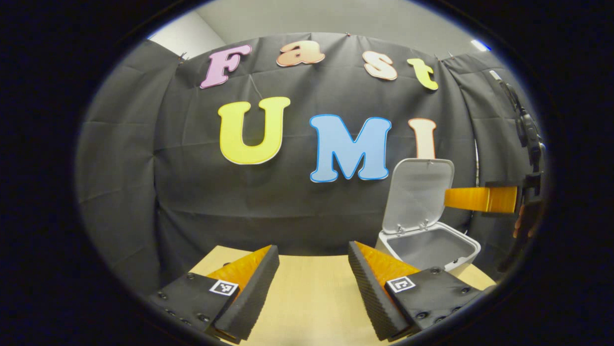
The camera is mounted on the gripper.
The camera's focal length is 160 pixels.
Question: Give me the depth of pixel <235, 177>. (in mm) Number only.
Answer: 612

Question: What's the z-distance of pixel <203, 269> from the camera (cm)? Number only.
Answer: 40.3

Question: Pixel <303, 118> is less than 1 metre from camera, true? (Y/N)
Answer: Y

